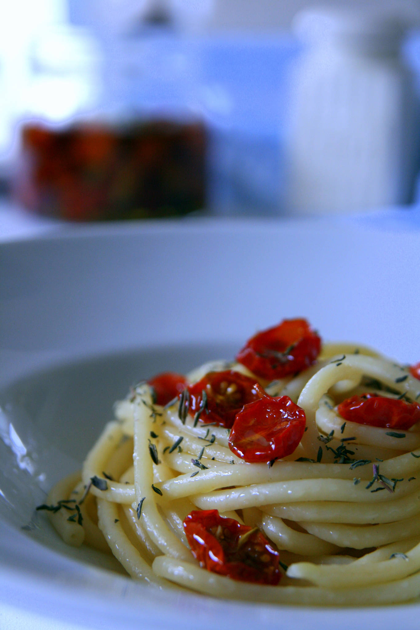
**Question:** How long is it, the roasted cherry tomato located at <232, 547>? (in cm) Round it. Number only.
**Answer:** 3

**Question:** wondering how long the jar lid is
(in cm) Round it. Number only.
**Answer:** 6

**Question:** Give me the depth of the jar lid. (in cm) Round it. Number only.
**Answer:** 50

